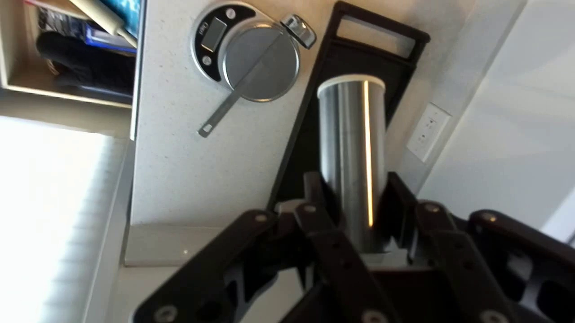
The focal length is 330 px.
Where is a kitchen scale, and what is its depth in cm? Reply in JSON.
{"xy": [245, 54], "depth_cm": 58.5}
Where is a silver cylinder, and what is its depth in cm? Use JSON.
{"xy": [353, 153], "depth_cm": 15.4}
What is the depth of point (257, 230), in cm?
11.4
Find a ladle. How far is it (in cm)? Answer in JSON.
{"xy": [227, 105], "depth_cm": 62.1}
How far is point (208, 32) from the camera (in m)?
0.565
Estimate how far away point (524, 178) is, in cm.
59.1
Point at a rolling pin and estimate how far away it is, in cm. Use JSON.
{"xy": [97, 15], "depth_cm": 101.5}
